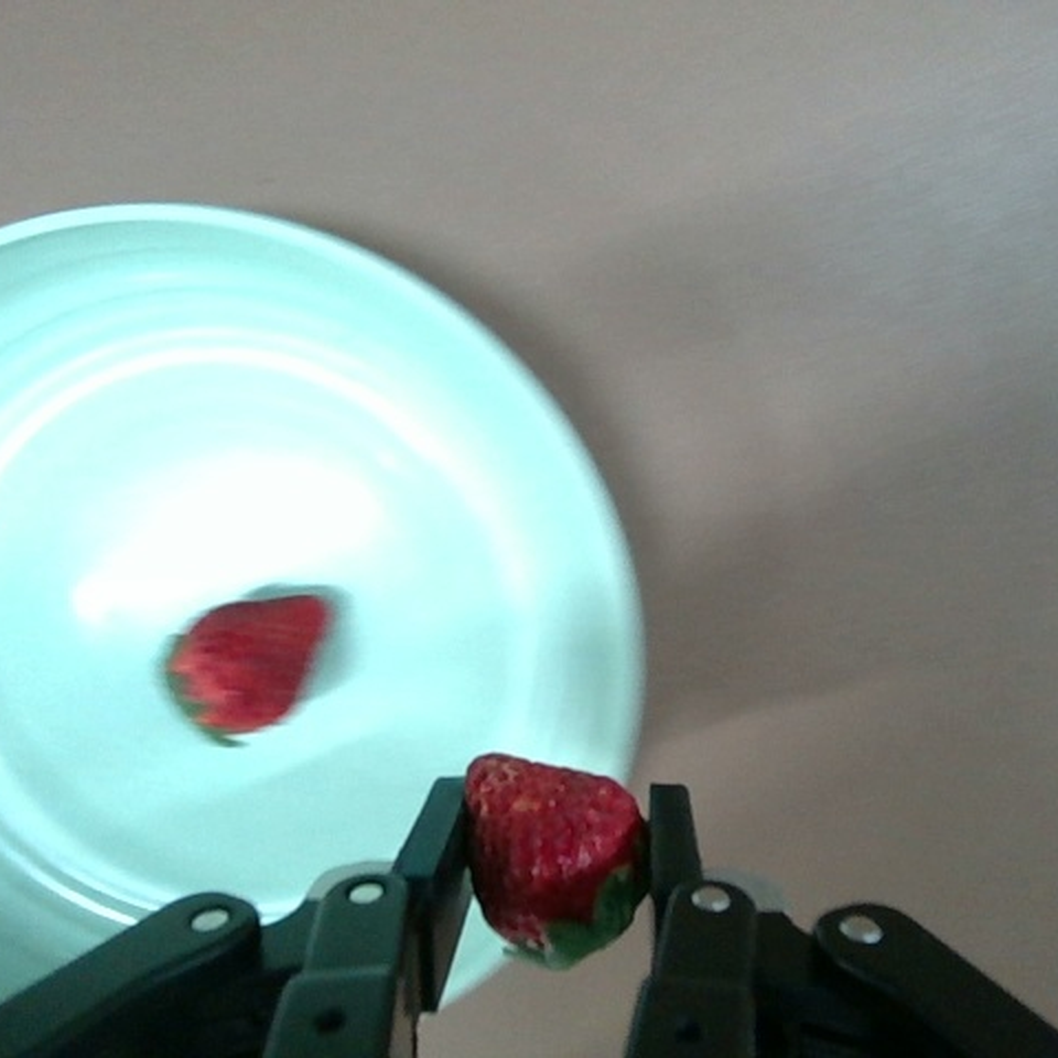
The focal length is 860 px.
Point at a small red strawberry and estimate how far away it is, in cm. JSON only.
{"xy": [236, 671], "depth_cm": 18.5}
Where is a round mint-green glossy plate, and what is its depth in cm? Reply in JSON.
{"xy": [177, 408], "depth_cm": 20.1}
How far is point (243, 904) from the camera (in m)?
0.113
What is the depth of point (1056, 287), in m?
0.212
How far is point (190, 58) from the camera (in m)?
0.193
